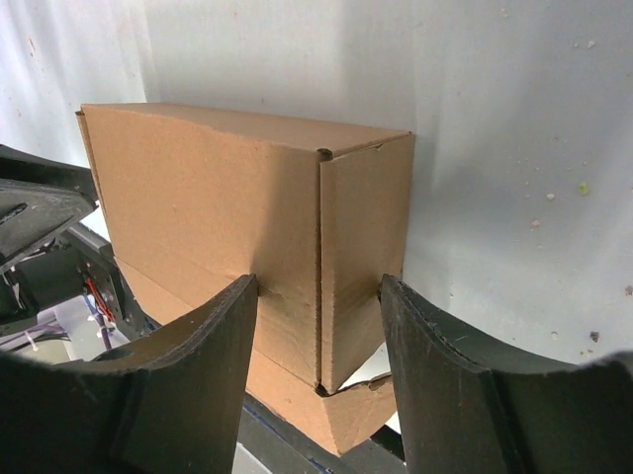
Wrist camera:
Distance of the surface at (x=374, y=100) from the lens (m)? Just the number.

0.154

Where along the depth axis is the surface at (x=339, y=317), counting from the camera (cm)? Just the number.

13.5

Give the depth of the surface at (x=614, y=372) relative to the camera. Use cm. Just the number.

3.5

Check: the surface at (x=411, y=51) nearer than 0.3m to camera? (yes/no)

yes

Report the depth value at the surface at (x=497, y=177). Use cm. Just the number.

13.0

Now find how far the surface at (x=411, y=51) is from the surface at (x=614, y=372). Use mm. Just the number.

130

